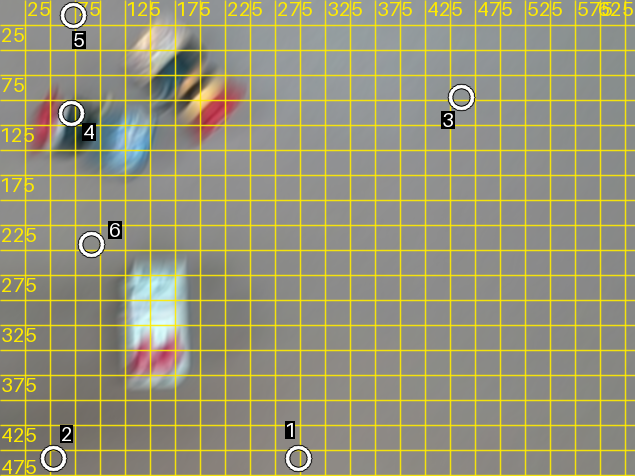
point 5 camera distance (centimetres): 52.9
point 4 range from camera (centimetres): 50.9
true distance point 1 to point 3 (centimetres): 29.1
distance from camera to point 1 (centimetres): 59.1
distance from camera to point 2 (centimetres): 56.3
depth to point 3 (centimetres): 57.6
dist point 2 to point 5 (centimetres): 32.6
